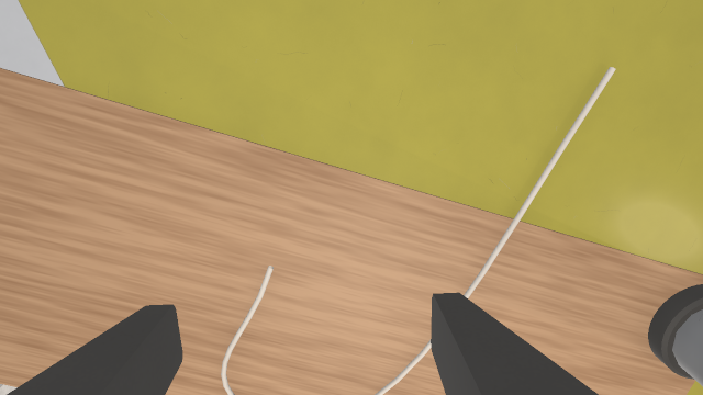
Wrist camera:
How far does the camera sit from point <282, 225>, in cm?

I'd estimate 34.9 cm.

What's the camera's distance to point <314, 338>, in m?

0.382 m, roughly.

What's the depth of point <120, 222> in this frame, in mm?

About 345 mm from the camera.

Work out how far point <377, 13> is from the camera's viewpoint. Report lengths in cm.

Roughly 30.5 cm from the viewpoint.

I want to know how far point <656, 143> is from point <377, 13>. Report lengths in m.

I get 0.248 m.

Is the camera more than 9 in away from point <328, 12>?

yes

